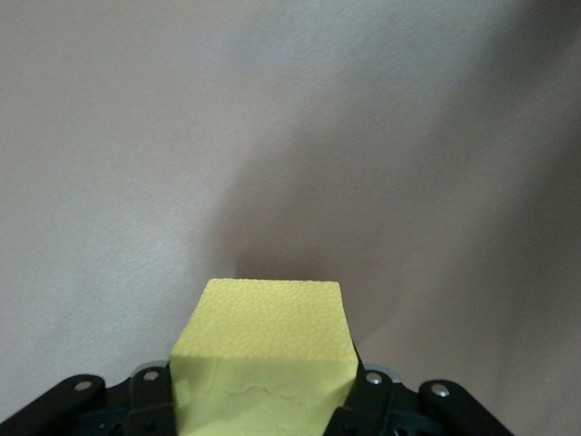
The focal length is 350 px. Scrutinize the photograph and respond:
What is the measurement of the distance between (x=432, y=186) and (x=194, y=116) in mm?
125

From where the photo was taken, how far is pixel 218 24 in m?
0.161

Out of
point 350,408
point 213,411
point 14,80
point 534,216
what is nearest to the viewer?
point 350,408

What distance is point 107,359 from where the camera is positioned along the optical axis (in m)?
0.193

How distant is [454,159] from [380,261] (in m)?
0.065

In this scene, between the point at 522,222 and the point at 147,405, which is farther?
the point at 522,222

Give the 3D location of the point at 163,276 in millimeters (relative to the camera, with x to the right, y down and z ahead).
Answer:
(-68, 29, 185)

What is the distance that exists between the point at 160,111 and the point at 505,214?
0.185m

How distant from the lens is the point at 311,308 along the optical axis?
14.1 centimetres

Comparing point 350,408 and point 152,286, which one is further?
point 152,286

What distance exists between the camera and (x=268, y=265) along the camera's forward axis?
0.186 meters

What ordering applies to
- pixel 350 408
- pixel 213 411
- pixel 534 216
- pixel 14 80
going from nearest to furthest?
pixel 350 408 → pixel 213 411 → pixel 14 80 → pixel 534 216

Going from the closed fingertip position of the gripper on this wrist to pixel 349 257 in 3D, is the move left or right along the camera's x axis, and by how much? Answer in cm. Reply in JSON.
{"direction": "right", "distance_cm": 4.0}

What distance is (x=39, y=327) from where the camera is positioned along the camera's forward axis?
0.187 m

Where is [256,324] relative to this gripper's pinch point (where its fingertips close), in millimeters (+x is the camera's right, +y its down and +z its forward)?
(-3, -25, -35)

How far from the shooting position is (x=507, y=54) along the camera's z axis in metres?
0.170

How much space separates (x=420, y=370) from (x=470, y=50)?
6.82 inches

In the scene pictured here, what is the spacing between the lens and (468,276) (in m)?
0.193

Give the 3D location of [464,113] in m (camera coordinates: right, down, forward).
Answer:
(0.086, -0.054, 0.175)

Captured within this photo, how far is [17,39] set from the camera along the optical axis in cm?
15.9

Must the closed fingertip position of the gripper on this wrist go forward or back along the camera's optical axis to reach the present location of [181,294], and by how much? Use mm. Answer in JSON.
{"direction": "forward", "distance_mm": 23}

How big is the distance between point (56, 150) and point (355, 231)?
15.3 cm

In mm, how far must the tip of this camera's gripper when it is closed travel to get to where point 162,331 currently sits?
66

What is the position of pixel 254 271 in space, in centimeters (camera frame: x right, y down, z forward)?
(-2.0, 2.6, 18.6)

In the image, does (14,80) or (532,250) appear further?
(532,250)

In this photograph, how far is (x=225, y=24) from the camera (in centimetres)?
16.1

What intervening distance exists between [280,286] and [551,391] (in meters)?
0.185
